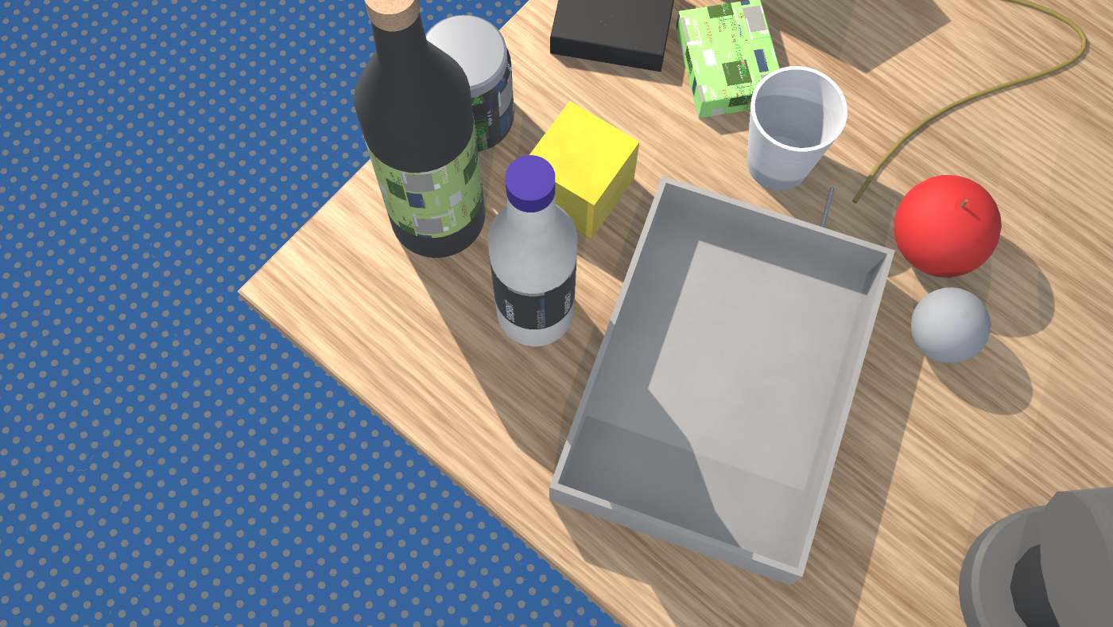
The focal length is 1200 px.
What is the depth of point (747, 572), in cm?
86.3
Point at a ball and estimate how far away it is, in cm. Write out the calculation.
Location: (951, 325)
Endpoints: (911, 325), (990, 325)
Size in the image = 990 − 911 = 79 px
Physical size ≈ 5.5 cm
Depth = focal length × physical size / size in the image = 1200 × 5.5 / 79 = 83.5 cm
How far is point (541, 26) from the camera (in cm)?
101.5
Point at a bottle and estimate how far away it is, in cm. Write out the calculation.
Location: (420, 134)
Endpoints: (364, 133), (473, 119)
Size in the image = √((473 − 364)² + (133 − 119)²) = 110 px
Physical size ≈ 7.2 cm
Depth = focal length × physical size / size in the image = 1200 × 7.2 / 110 = 78.5 cm
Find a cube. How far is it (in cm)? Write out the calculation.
Location: (587, 165)
Endpoints: (541, 138), (621, 195)
Size in the image = √((621 − 541)² + (195 − 138)²) = 98 px
Physical size ≈ 7.8 cm
Depth = focal length × physical size / size in the image = 1200 × 7.8 / 98 = 95.5 cm
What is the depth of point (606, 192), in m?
0.902
